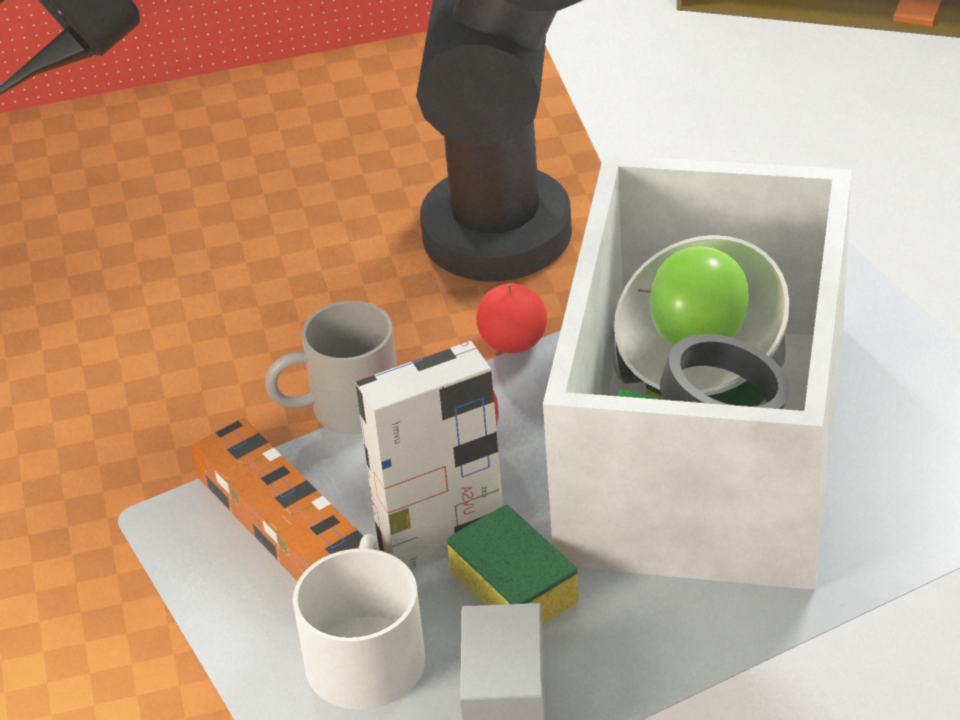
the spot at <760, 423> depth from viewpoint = 1.62 metres
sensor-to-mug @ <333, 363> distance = 1.83 metres
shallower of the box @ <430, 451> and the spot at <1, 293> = the box @ <430, 451>
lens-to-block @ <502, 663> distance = 1.60 metres
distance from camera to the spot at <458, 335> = 1.97 metres
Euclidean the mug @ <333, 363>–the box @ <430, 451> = 0.17 metres
